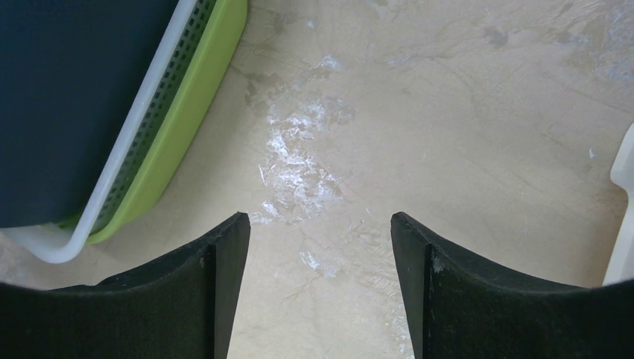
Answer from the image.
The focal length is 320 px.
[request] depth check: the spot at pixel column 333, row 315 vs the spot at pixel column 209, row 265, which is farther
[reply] the spot at pixel column 333, row 315
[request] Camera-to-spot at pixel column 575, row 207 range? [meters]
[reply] 0.292 m
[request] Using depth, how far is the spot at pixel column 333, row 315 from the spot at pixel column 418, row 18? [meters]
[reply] 0.320 m
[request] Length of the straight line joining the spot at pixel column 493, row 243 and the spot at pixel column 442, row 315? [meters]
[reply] 0.260 m
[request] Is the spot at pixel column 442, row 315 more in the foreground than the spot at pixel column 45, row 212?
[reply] yes
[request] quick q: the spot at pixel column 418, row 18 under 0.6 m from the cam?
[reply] yes
